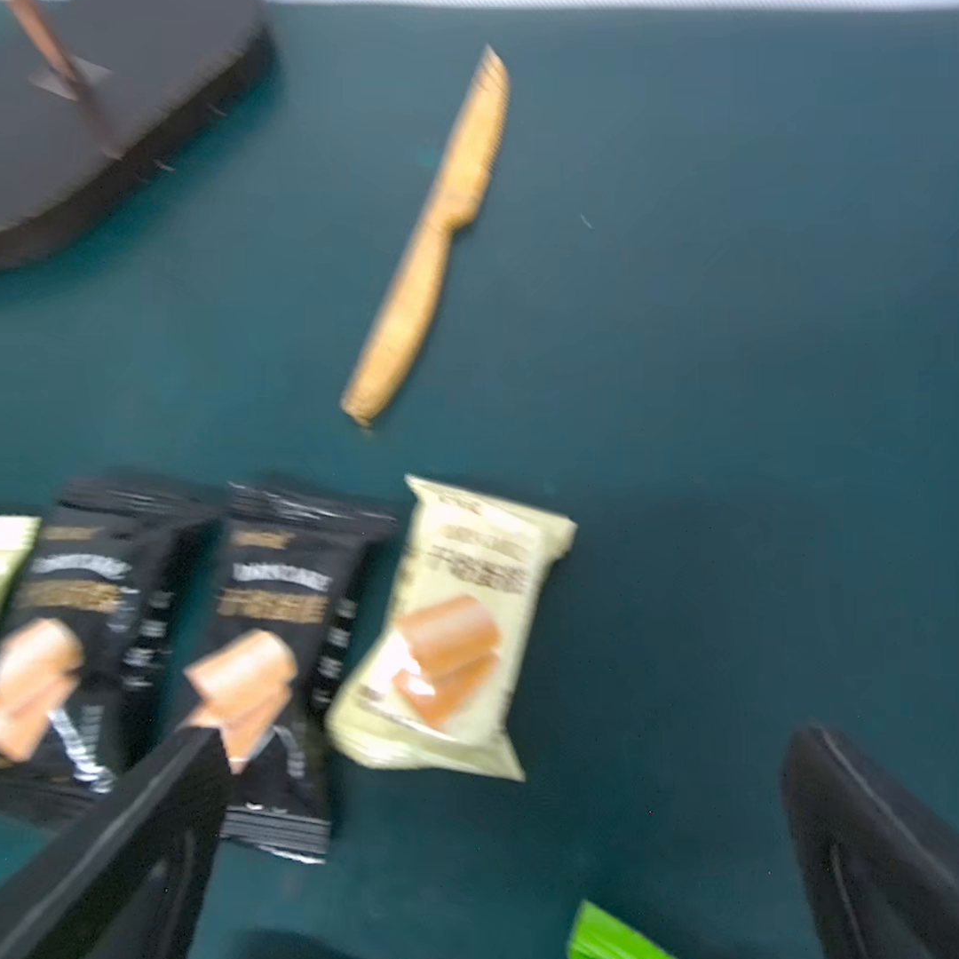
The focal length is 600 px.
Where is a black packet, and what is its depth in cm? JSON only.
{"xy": [56, 730], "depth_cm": 16.2}
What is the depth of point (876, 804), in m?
0.07
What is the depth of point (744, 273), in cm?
27.6
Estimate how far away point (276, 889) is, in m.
0.16
